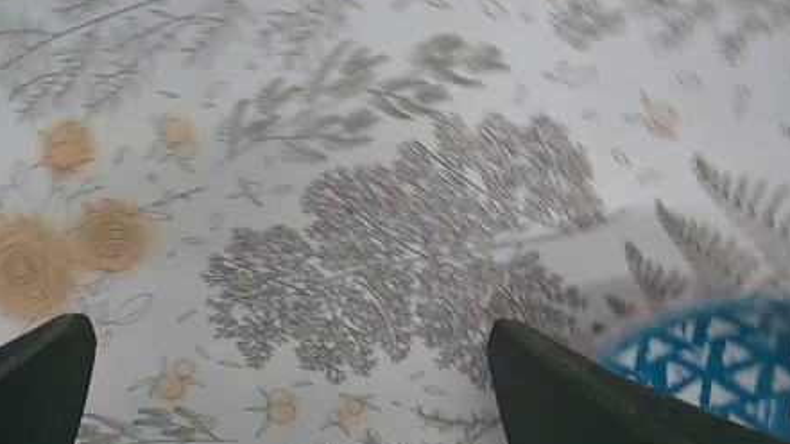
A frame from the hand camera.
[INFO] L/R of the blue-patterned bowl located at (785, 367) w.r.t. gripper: Right
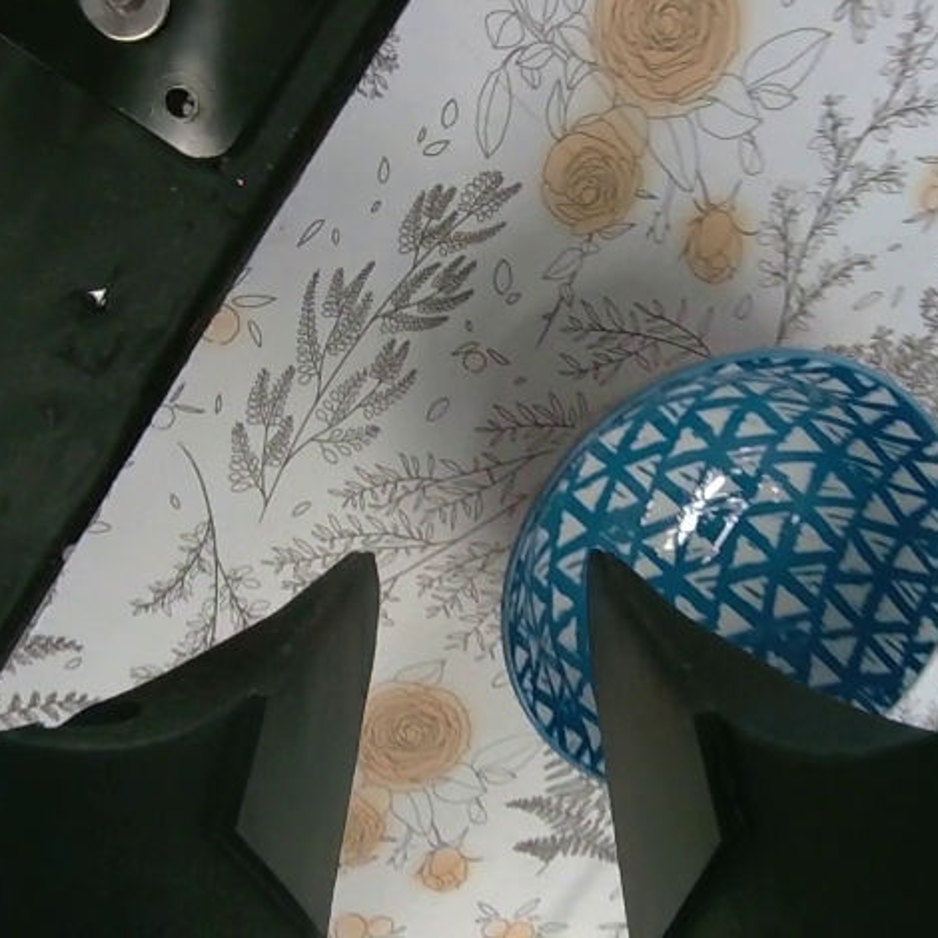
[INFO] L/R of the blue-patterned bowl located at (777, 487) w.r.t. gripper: Right
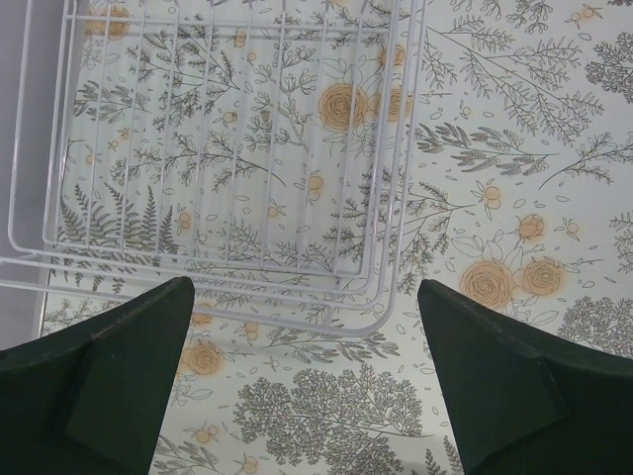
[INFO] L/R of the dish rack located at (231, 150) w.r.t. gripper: Left
